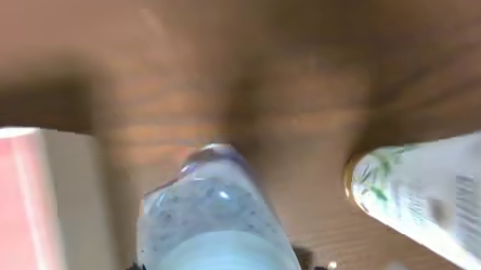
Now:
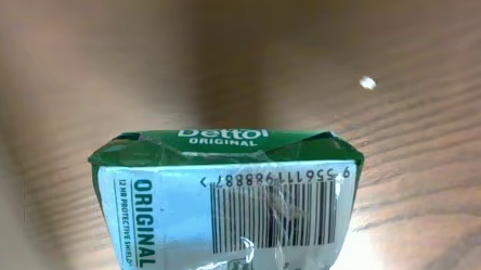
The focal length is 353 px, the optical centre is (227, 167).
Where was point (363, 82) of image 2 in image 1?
[330, 264]
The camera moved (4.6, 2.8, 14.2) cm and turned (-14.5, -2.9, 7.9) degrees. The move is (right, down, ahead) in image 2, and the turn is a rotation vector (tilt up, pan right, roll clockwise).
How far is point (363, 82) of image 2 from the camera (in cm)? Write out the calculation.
Same point in image 1: (330, 264)
Lens distortion: small
With the camera's turn undone = (330, 264) rotated by (14.5, 2.9, -7.9) degrees = (352, 158)
Shift in y = 158 − 82 = 76 px
Pixels from centre = 158 − 167 = -9 px
Depth = (focal length × move down − pixels from centre × move ahead) ÷ shift = (353 × 2.8 − (-9) × 14.2) ÷ 76 = (988.4 − (-127.8)) ÷ 76 = 1116.2 ÷ 76 = 14.7 cm
